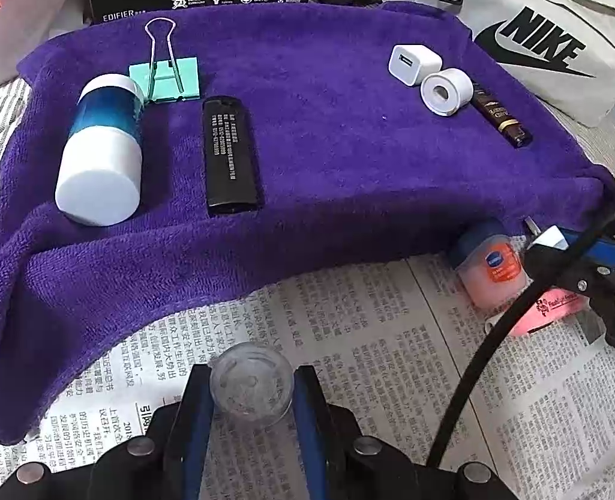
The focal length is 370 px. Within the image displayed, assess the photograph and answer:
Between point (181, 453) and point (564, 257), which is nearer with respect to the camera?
point (181, 453)

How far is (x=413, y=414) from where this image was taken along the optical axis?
0.410 feet

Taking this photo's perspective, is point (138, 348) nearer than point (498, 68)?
Yes

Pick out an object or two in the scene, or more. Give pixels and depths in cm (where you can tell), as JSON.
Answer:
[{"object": "white charger", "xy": [413, 64], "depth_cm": 23.7}, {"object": "brown lighter", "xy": [501, 115], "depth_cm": 23.8}, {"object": "green binder clip", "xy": [162, 73], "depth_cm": 18.8}, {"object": "black lighter", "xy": [230, 154], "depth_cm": 16.0}, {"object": "small clear round jar", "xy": [251, 382]}, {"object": "purple towel", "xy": [318, 202]}]

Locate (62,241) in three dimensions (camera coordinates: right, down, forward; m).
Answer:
(-0.088, -0.005, 0.112)

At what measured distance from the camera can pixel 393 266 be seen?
16.0 cm

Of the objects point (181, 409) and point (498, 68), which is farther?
point (498, 68)

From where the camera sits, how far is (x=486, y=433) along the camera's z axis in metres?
0.12

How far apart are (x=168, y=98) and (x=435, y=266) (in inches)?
6.73

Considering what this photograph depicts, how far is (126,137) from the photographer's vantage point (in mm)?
134

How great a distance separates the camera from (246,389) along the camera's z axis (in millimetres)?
107

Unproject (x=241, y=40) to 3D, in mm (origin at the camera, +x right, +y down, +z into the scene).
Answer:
(-43, -156, 238)

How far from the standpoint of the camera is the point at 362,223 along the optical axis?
0.13m

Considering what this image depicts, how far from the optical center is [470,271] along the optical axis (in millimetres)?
149

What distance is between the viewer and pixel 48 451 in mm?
91

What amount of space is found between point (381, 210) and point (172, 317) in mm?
86

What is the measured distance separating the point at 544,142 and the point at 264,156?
0.679 ft

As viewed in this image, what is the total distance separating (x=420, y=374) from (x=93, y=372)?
4.89 inches
